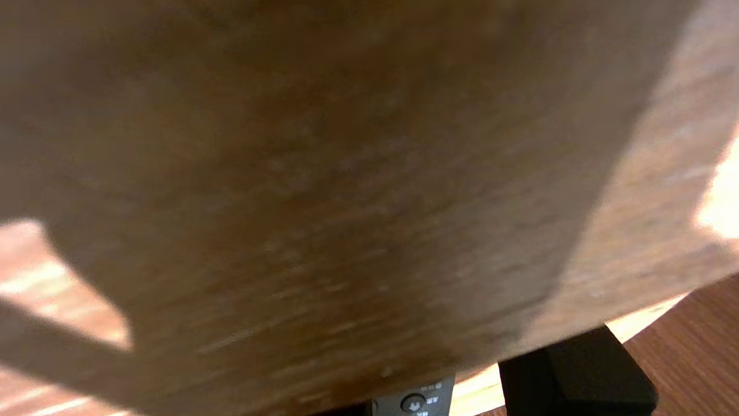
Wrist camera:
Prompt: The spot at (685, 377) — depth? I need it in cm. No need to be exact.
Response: Approx. 16 cm

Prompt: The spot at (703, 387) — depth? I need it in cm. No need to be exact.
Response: Approx. 15 cm

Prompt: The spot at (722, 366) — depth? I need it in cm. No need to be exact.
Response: Approx. 16 cm

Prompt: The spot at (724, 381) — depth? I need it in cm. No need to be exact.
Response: Approx. 15 cm

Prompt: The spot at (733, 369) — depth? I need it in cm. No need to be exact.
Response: Approx. 15 cm

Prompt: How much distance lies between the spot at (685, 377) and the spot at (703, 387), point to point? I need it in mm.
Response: Approx. 6 mm

